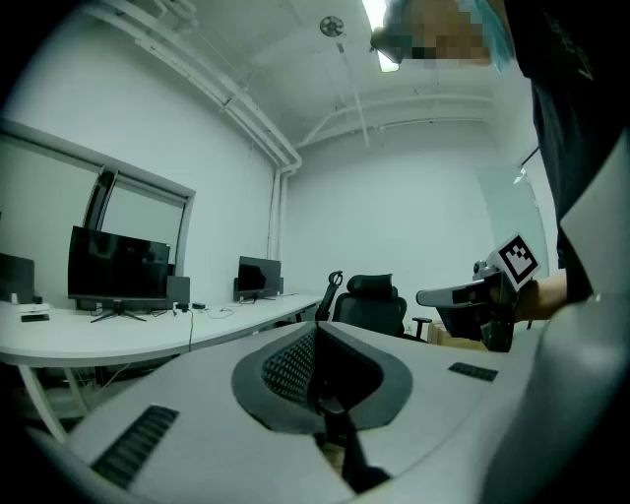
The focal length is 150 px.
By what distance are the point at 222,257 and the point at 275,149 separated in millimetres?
1697

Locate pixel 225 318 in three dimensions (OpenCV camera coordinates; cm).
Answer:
(-60.6, 47.6, 87.8)

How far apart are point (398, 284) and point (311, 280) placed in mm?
1186

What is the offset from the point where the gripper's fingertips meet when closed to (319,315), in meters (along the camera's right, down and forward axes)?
(0.042, 0.621, 1.324)

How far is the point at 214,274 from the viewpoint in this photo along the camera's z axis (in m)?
1.304

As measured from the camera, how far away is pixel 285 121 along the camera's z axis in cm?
210.1

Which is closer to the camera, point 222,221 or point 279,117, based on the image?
point 222,221

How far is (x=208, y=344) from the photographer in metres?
0.584

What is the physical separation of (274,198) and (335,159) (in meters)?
1.258

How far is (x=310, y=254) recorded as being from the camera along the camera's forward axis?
2.208 meters

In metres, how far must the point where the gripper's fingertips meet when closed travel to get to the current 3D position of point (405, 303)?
0.835

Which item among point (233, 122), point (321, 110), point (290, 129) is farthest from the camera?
point (290, 129)

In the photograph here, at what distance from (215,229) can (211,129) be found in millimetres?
1184

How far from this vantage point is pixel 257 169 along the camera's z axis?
1.946 metres

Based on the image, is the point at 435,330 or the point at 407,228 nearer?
the point at 435,330

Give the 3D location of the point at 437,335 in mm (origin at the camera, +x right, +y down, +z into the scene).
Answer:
(1328, 932, 1201)

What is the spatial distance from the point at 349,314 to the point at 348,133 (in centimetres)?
302.4

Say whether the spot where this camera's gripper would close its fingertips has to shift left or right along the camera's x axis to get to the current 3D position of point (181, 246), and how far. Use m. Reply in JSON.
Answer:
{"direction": "left", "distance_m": 1.226}

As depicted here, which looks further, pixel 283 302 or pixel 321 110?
pixel 321 110

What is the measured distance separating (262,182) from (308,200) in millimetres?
780

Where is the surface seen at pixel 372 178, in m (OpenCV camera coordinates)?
(0.888, -1.082, 2.070)

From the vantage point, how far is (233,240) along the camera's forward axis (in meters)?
1.563

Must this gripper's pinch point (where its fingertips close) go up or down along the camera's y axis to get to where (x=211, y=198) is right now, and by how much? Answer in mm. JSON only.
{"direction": "up", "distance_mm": 578}

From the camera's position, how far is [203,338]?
562mm

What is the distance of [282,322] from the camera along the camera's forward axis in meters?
1.301

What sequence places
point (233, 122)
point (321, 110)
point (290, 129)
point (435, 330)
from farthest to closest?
point (290, 129) > point (321, 110) > point (233, 122) > point (435, 330)

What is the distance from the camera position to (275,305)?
1394mm
